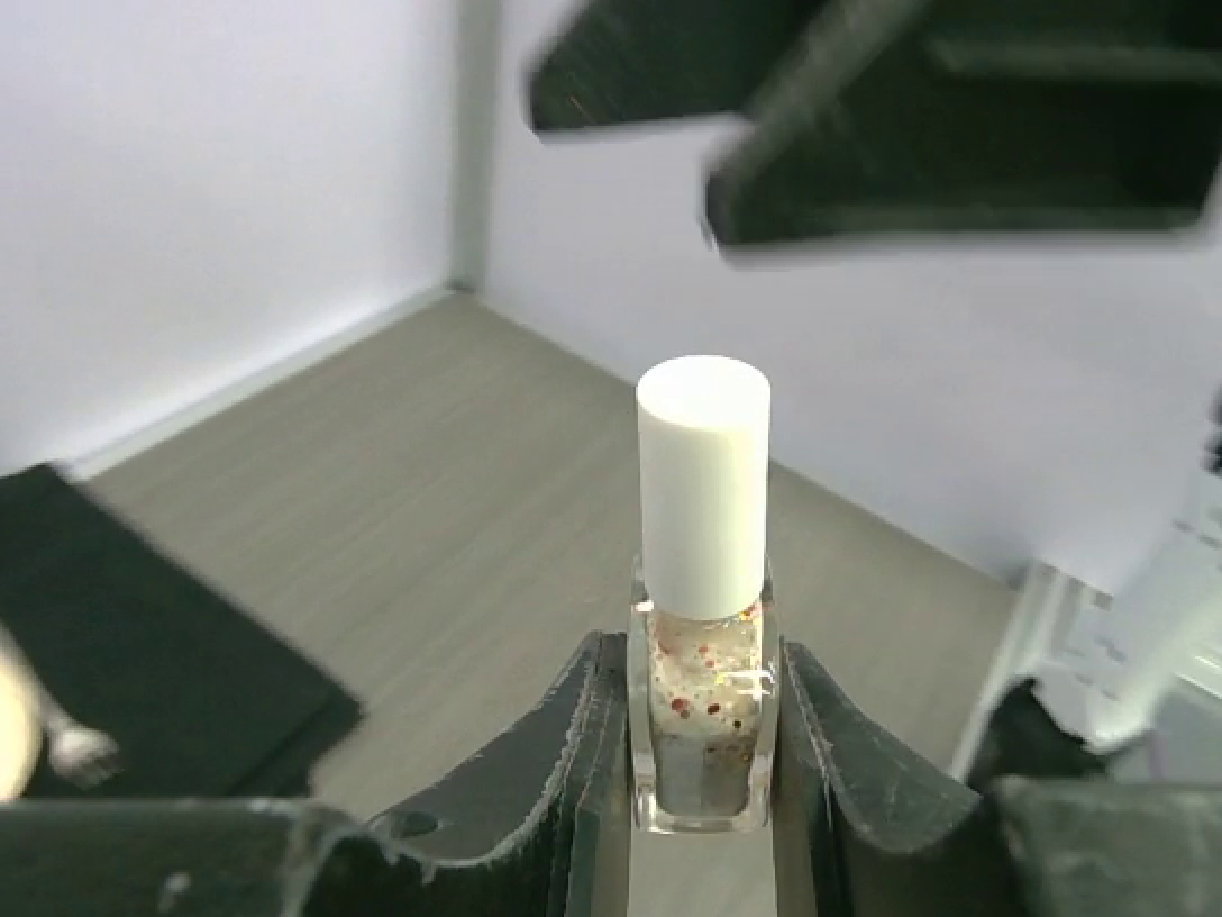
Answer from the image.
[request] Please tell me the depth of the white cap located at [701, 403] as seen from the camera. [inches] Just the number.
[reply] 3.8
[request] Is the white cap located at [701, 403] more than 1 in wide, edge to edge?
[reply] no
[request] So how long's the white cap located at [701, 403], in inches? Just the number.
[reply] 1.3
